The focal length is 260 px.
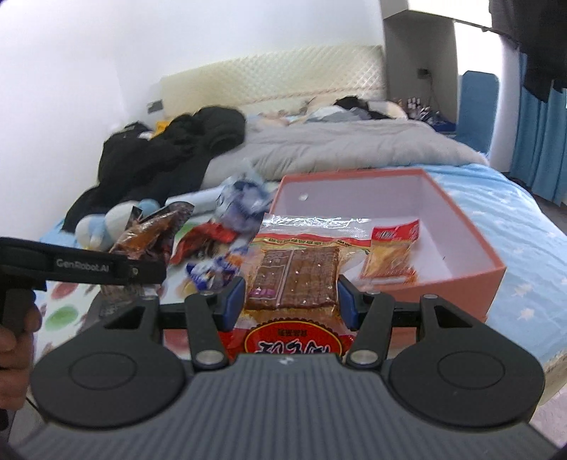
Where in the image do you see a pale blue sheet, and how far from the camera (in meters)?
(496, 212), 0.505 meters

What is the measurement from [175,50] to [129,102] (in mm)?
651

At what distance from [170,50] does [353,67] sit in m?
1.495

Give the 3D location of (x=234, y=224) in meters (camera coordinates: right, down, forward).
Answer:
(-0.117, 0.012, 0.565)

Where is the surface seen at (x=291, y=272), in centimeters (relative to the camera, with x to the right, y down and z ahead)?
(0.2, 2.8, 13.8)

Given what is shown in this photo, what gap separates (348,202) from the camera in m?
0.555

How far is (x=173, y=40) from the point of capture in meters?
1.660

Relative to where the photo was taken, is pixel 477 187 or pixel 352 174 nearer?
pixel 352 174

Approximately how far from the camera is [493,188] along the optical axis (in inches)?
23.93

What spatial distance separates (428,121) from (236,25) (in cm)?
165.6

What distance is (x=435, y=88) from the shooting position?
1.647m

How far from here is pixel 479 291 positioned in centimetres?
22.9

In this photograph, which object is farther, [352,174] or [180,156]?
[180,156]

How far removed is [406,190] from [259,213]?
31.6cm

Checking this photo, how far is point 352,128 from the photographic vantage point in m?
1.059

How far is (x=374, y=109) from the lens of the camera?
1496 millimetres

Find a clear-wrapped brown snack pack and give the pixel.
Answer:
[294,272]

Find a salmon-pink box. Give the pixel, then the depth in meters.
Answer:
(461,280), 0.223 meters

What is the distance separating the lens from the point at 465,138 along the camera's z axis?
144.1cm

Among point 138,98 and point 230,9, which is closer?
point 230,9
